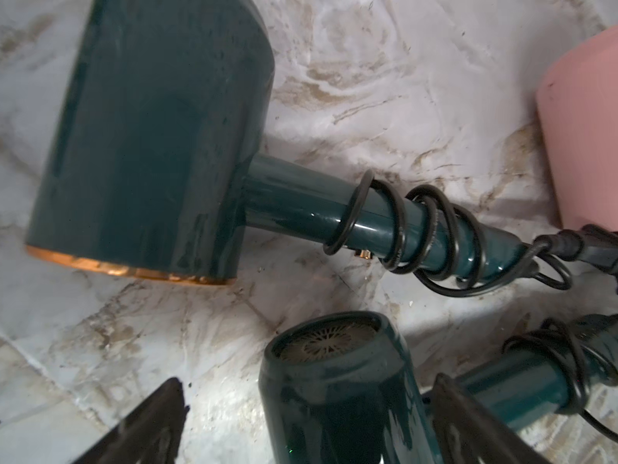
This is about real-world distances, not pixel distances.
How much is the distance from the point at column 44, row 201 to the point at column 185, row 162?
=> around 45 millimetres
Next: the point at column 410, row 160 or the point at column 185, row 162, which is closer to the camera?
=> the point at column 185, row 162
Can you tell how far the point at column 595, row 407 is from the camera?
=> around 200 millimetres
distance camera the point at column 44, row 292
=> around 137 millimetres
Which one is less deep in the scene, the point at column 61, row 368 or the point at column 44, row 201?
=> the point at column 44, row 201
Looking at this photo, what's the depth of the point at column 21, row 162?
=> around 139 millimetres
